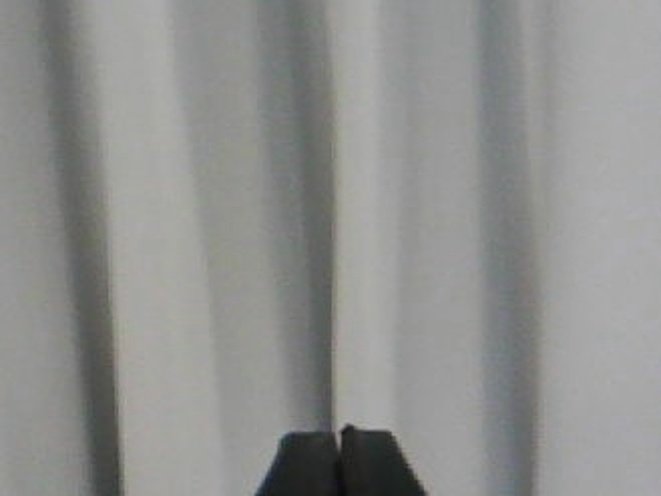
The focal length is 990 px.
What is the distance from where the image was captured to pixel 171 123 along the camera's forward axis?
0.50 m

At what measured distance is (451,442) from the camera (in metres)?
0.57

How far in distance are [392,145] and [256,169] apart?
0.267 ft

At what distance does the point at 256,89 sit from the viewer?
0.53m

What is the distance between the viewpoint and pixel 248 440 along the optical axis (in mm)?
558

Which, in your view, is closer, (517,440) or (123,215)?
(123,215)

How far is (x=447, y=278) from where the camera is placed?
1.791ft

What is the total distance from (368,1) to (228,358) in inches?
8.03

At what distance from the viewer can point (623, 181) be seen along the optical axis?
0.51 metres

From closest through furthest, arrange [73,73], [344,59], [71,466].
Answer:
[344,59]
[73,73]
[71,466]

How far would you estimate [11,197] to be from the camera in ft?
1.77

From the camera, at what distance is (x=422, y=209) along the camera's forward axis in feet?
1.73

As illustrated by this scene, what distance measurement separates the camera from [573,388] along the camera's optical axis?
1.755 ft

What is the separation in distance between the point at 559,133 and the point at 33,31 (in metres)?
0.29

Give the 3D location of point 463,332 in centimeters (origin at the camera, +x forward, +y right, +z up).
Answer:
(56.0, 7.5, -4.8)

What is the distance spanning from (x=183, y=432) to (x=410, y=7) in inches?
10.18

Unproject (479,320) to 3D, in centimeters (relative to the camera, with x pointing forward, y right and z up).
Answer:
(56.5, 8.5, -4.1)

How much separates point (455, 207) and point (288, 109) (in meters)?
0.11

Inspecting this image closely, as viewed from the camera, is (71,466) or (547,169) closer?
(547,169)

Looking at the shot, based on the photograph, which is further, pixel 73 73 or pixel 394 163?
pixel 73 73

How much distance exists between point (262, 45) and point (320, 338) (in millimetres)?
173

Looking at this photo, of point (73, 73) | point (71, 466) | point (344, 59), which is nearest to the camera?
point (344, 59)

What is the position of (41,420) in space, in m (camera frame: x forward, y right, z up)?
(0.565, -0.165, -0.099)
